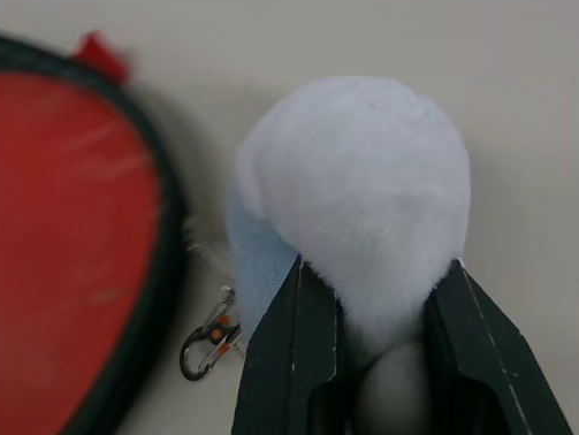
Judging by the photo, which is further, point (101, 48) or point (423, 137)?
point (101, 48)

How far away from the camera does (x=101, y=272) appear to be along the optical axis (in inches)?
6.30

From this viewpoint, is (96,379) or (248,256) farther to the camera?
(96,379)

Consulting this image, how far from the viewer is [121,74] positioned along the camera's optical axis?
19.8cm

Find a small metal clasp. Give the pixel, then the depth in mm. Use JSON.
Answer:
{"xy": [205, 345], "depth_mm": 161}

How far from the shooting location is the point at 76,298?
0.517ft

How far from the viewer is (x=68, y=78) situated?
7.54 inches

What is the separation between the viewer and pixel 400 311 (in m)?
0.07

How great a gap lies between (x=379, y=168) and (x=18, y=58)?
190 mm

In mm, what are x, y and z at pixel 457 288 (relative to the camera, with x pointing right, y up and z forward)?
(26, -11, 69)

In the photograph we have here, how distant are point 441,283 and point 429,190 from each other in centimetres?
1.5

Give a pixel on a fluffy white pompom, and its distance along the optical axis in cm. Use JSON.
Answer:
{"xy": [358, 206], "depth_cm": 6.8}

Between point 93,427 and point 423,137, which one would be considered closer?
point 423,137

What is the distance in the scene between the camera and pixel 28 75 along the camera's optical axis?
0.19 m

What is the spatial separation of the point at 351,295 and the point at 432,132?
31mm

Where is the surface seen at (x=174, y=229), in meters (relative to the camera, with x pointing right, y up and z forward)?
(-0.041, -0.004, 0.167)

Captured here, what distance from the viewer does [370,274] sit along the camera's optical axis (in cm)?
6.8

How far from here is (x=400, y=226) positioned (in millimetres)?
67

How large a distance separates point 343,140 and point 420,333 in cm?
3.2
